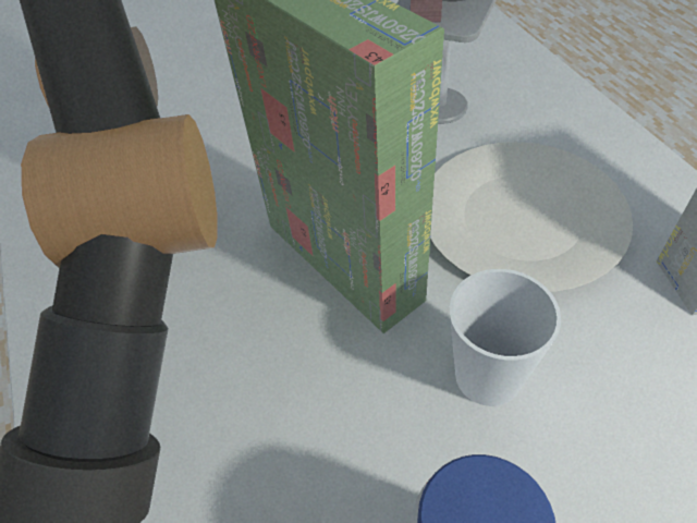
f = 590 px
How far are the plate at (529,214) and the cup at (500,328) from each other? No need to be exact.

Looks like 7 inches.

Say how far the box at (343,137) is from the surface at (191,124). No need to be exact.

Somewhere around 5 inches.

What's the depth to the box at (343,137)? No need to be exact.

Maybe 16 inches.

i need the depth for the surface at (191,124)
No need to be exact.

About 13 inches from the camera.

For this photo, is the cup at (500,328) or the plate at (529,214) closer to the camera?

The cup is the nearer one.

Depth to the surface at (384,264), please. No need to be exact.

About 19 inches from the camera.

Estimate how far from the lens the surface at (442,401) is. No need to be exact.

Maybe 20 inches.

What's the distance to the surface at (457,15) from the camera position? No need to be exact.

About 25 inches from the camera.

